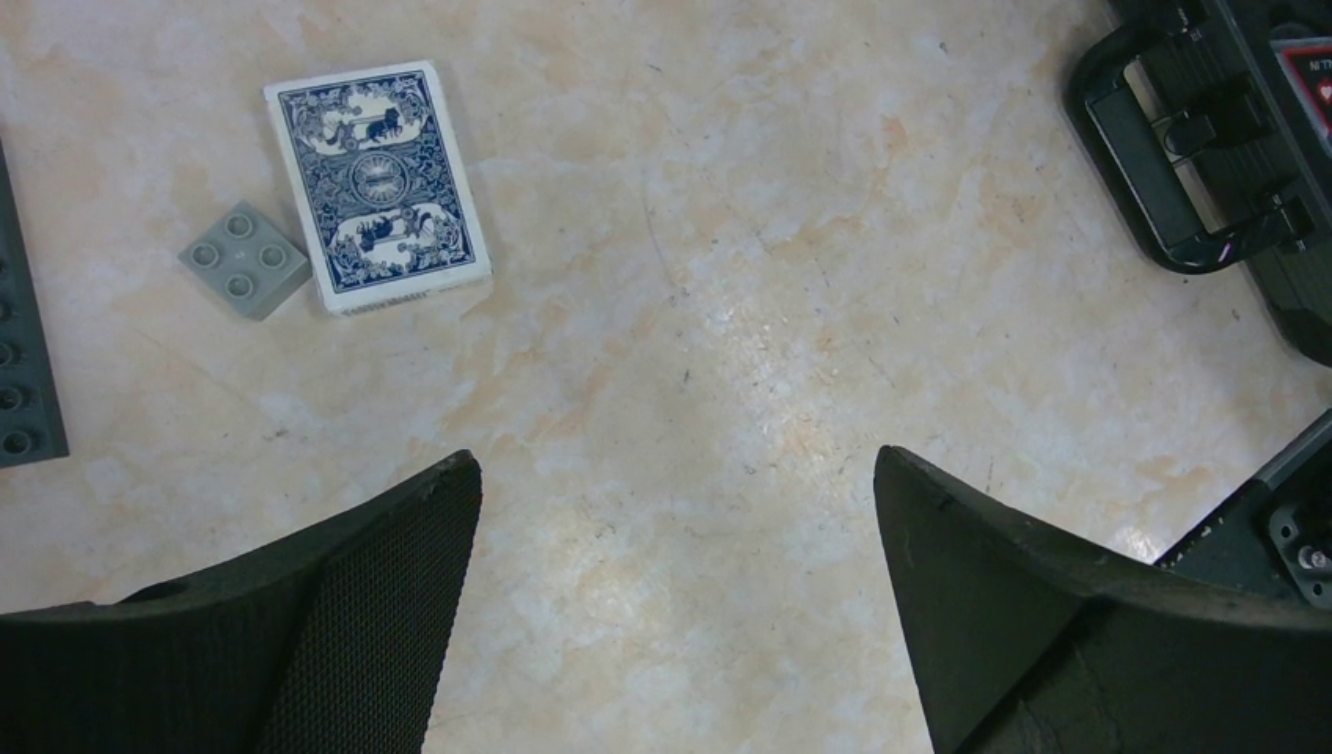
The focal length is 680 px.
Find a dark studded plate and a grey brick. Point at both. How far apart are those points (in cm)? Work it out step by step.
Dark studded plate: pixel (22, 336), depth ~ 24.5 cm
Grey brick: pixel (244, 259), depth ~ 25.2 cm
Gap in the image plane ~ 8.2 cm
Depth gap = 25.2 - 24.5 = 0.7 cm
Straight-line distance = sqrt(gap in the image plane**2 + depth gap**2) = sqrt(8.2**2 + 0.7**2) = 8.2 cm
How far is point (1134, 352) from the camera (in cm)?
37.7
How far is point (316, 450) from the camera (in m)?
0.274
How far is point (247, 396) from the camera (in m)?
0.268
